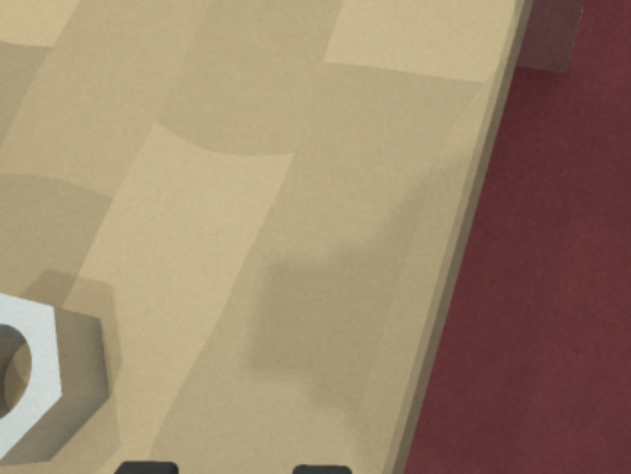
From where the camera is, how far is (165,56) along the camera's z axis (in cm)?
19.9

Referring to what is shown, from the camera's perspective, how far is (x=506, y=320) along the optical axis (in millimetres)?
861

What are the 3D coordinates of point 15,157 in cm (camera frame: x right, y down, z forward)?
(-9.6, -2.6, 20.3)

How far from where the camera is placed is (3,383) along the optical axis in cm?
18.1

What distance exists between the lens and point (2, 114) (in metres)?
0.210

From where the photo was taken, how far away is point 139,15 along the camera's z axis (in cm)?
20.6

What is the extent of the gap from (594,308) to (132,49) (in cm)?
79.0

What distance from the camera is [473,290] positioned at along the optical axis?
884mm

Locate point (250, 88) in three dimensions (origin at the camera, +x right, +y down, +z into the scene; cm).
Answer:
(-2.0, -4.6, 18.7)

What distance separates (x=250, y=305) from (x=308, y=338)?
19 mm

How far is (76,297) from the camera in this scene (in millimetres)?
183

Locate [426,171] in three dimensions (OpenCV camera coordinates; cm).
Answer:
(3.0, -1.8, 16.5)

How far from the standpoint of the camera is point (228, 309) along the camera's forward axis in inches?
6.67

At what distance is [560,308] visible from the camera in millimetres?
846
